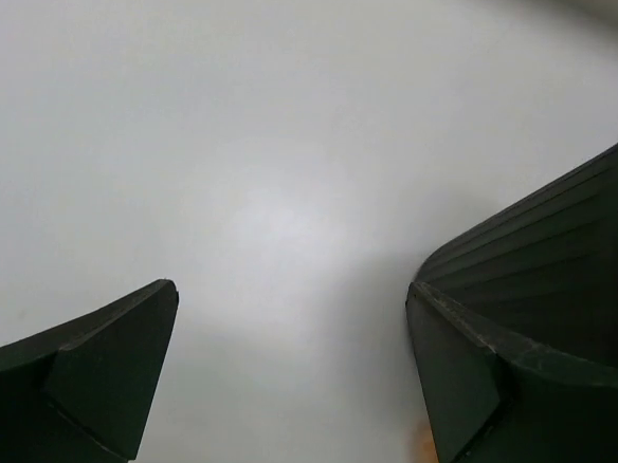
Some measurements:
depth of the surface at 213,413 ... 36.8 centimeters.
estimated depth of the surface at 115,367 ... 10.2 centimeters.
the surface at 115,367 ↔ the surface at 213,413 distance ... 29.8 centimeters.
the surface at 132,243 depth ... 39.0 centimeters.
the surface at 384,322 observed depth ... 41.8 centimeters.
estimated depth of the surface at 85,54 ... 42.3 centimeters.
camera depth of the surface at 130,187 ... 40.2 centimeters.
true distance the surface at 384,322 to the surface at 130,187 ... 28.5 centimeters.
